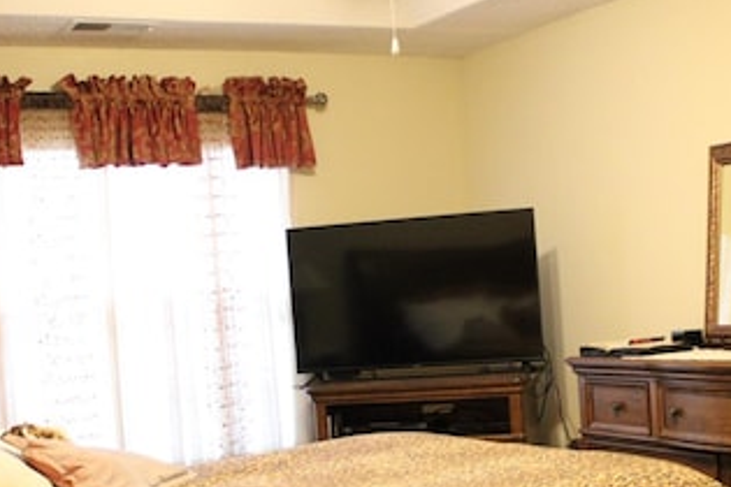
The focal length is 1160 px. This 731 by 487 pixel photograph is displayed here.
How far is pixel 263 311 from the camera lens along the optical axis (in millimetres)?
5413

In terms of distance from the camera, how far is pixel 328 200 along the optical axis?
221 inches

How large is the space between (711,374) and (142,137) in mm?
2703

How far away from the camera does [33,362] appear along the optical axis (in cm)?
494

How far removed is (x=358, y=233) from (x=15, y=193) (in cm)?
147

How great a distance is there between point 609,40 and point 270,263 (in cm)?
184

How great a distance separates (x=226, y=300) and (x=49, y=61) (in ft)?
4.16

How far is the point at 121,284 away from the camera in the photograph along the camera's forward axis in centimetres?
514

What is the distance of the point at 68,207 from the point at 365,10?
5.06ft

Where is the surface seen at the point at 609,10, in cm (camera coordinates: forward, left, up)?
(489, -103, 98)

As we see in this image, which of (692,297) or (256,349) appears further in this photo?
(256,349)

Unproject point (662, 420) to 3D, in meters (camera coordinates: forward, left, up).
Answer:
(3.84, -1.01, -0.60)

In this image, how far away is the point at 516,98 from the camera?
5518mm

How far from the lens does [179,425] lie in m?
5.18

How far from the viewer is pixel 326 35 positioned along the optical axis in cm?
533

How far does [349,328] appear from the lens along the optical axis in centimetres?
527

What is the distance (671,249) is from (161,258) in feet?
7.31

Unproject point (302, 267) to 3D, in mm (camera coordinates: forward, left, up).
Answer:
(5310, 283, -114)

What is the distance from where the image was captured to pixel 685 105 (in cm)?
449

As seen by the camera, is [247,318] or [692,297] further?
[247,318]
